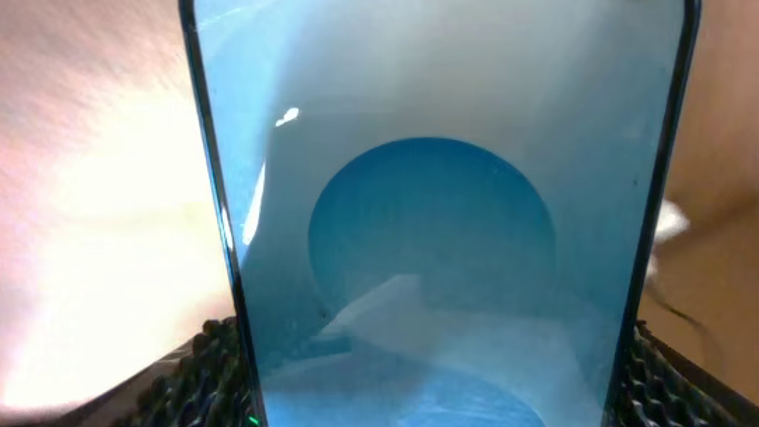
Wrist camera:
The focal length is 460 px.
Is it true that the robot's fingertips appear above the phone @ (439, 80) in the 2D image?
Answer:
no
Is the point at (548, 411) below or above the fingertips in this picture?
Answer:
below
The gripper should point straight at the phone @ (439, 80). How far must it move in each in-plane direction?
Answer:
0.0 inches to the right and 2.2 inches up
